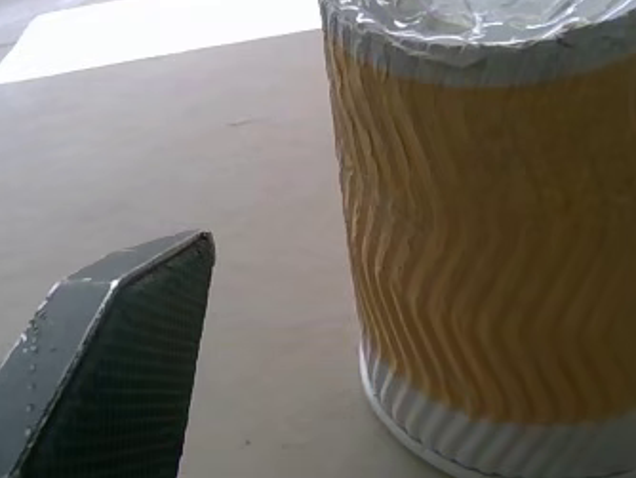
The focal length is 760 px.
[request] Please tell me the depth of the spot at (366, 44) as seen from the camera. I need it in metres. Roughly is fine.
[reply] 0.09
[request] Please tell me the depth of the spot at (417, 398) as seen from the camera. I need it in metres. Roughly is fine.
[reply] 0.13
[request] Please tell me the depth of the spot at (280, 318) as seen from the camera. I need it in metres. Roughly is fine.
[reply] 0.17
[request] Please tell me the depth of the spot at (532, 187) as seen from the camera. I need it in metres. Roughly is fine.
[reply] 0.10
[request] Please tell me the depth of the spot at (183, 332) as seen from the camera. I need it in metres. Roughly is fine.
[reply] 0.10
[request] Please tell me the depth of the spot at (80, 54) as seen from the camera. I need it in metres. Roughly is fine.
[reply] 0.32
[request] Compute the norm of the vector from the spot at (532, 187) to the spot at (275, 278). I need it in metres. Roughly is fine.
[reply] 0.10
